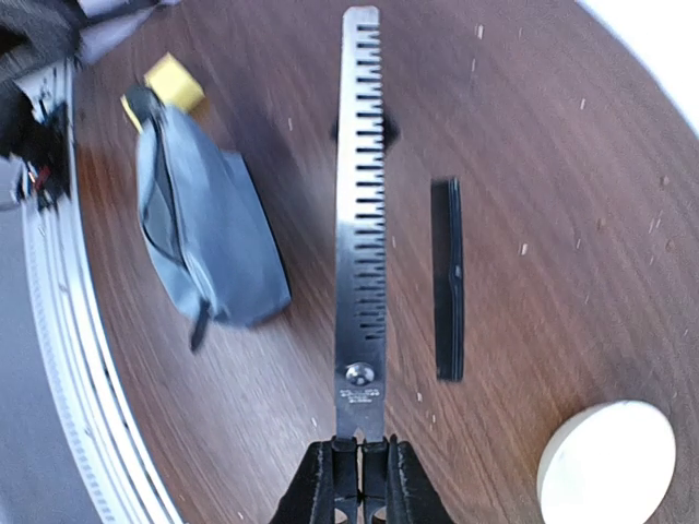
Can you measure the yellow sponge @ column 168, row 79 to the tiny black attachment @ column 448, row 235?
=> about 356 mm
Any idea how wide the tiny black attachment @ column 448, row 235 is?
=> about 25 mm
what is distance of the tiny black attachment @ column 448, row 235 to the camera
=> about 305 mm
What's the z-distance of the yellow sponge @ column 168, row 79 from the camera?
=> about 360 mm
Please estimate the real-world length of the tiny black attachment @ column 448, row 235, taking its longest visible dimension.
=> about 171 mm
